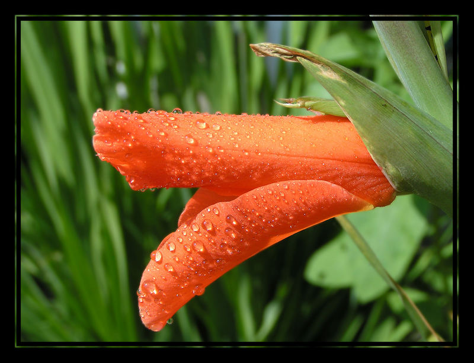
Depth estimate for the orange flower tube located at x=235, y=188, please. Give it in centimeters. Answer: About 14.3 centimeters.
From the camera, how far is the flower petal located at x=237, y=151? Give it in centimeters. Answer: About 13.7 centimeters.
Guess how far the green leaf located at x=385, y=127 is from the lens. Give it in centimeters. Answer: About 13.2 centimeters.
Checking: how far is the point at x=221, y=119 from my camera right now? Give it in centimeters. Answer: About 14.2 centimeters.
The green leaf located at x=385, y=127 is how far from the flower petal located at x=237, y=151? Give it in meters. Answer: About 0.034 meters.
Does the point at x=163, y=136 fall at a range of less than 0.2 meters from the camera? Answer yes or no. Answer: Yes.
